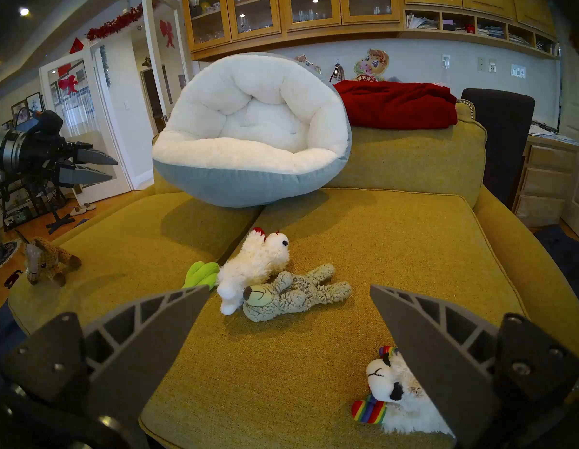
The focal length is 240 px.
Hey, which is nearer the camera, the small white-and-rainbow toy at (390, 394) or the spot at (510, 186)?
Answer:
The small white-and-rainbow toy at (390, 394), it seems.
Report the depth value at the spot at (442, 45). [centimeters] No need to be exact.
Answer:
Close to 154 centimeters.
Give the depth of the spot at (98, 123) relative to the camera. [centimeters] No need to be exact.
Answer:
I'd say 270 centimeters.
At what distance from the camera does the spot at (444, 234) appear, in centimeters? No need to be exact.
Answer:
Looks like 46 centimeters.
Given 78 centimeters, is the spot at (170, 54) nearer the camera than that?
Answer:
No
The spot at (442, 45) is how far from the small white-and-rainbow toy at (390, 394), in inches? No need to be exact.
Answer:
I get 93 inches.
